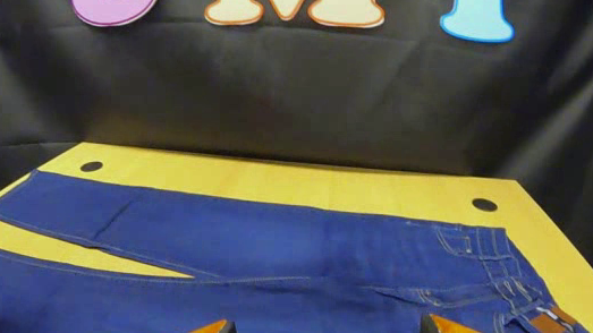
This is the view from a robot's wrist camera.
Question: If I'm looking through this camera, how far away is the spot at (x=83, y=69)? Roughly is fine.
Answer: 73cm

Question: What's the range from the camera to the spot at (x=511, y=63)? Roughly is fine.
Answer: 63cm

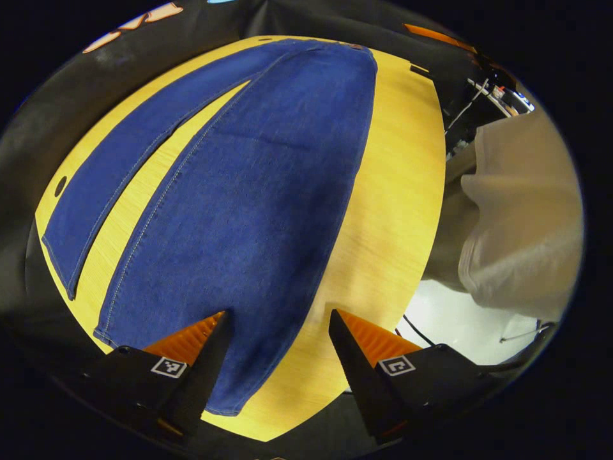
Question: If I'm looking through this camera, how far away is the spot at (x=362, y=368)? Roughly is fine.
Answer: 7cm

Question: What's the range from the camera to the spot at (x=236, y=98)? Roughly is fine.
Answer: 20cm

